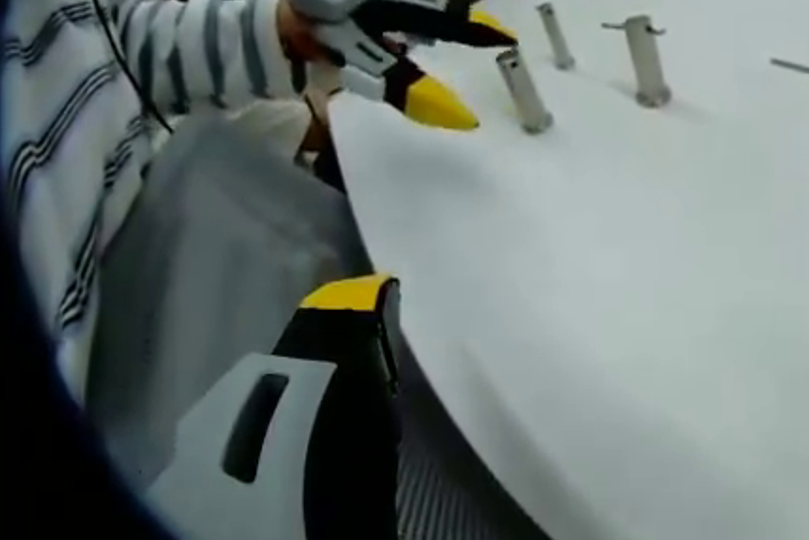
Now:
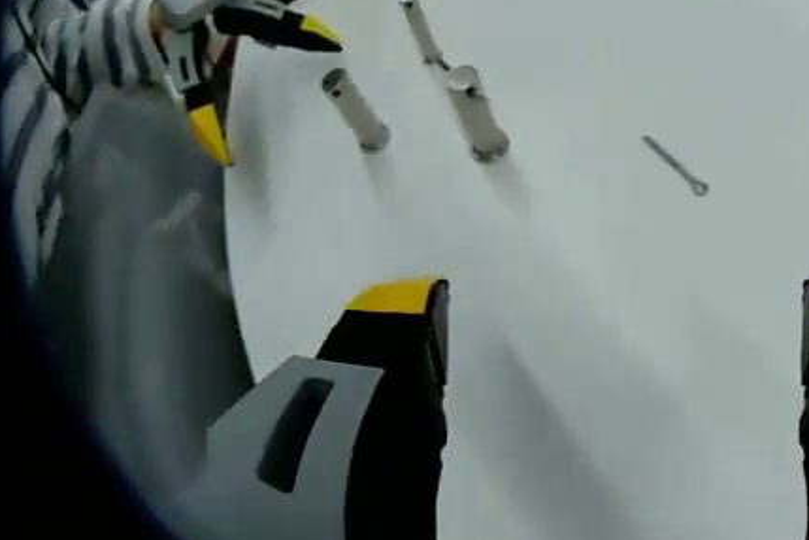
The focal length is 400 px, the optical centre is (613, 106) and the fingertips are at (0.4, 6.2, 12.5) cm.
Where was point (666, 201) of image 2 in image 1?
[808, 89]
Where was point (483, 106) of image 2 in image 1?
[653, 46]
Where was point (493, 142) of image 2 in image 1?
[659, 87]
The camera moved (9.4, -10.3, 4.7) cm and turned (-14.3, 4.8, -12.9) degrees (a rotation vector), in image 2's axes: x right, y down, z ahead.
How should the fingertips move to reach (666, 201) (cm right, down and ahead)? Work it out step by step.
In image 1: (808, 89)
Lens distortion: noticeable, but triangulation still works here
With the camera's turn undone = (808, 89) rotated by (14.3, -4.8, 12.9) degrees = (783, 30)
Shift in y = 30 - 201 = -171 px
Pixels from centre = 30 - 106 = -76 px
Depth = (focal length × move down - pixels from centre × move ahead) / shift = (400 × (-10.3) - (-76) × 4.7) / (-171) = (-4120 - (-357.2)) / (-171) = -3762.8 / (-171) = 22.0 cm
Right of the camera = (x - centre x) × depth / focal length = (666 - 613) × 22.0 / 400 = 2.9 cm
Down from the camera = (y - centre y) × depth / focal length = (201 - 106) × 22.0 / 400 = 5.2 cm
Offset = (right, down, depth) - fingertips = (2.9, 5.2, 22.0) - (0.4, 6.2, 12.5) = (2.5, -1.0, 9.5) cm
Between the fingers? no
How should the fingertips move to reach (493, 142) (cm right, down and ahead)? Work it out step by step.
In image 1: (659, 87)
Lens distortion: small
With the camera's turn undone = (659, 87) rotated by (14.3, -4.8, 12.9) degrees = (641, -8)
Shift in y = -8 - 142 = -150 px
Pixels from centre = -8 - 106 = -114 px
Depth = (focal length × move down - pixels from centre × move ahead) / shift = (400 × (-10.3) - (-114) × 4.7) / (-150) = (-4120 - (-535.8)) / (-150) = -3584.2 / (-150) = 23.9 cm
Right of the camera ≈ -7.4 cm
Down from the camera ≈ 2.2 cm
Offset = (right, down, depth) - fingertips = (-7.4, 2.2, 23.9) - (0.4, 6.2, 12.5) = (-7.8, -4.0, 11.4) cm
Between the fingers? no
